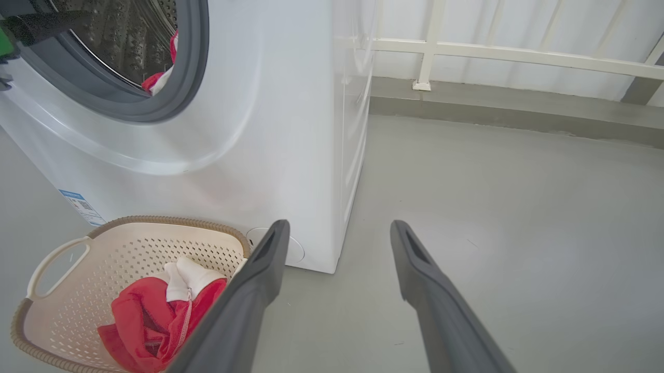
<question>The spot at pixel x=473, y=156 is how far from the camera in mm?</question>
<answer>It's 831 mm away.</answer>
<question>does the spot at pixel x=577, y=356 sit closer to the lens than the spot at pixel x=598, y=201 does
Reply YES or NO.</question>
<answer>YES</answer>
<question>whether the spot at pixel x=155, y=137 is farther from the viewer than the spot at pixel x=375, y=129
Reply YES or NO.</question>
<answer>NO</answer>
<question>The spot at pixel x=378, y=61 vs the spot at pixel x=206, y=161, which is nearer the lens?</question>
<answer>The spot at pixel x=206, y=161, by the look of it.</answer>
